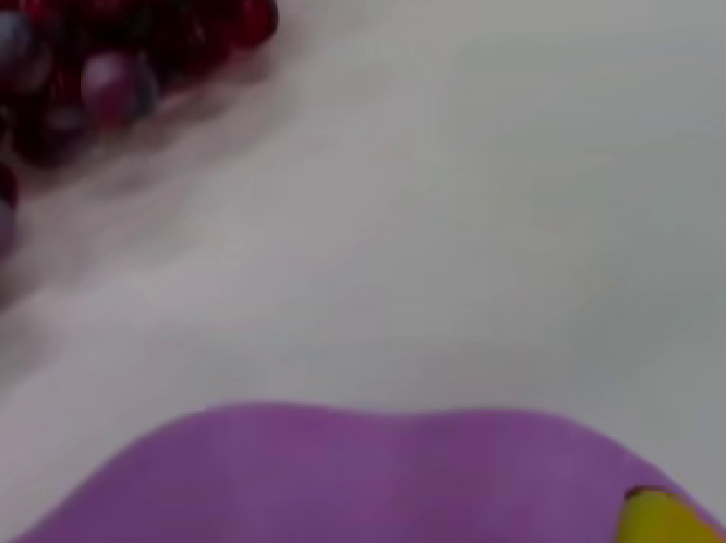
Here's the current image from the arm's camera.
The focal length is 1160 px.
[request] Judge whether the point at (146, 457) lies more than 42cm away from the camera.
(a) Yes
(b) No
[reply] (b)
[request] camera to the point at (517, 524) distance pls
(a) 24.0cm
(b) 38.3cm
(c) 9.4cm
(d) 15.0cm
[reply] (a)
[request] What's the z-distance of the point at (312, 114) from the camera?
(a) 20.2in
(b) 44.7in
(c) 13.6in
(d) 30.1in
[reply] (c)
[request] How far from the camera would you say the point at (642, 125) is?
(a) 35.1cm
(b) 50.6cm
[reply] (a)
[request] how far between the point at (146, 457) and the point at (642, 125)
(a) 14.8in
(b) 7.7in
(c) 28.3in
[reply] (b)
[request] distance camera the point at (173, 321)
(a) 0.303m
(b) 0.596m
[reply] (a)
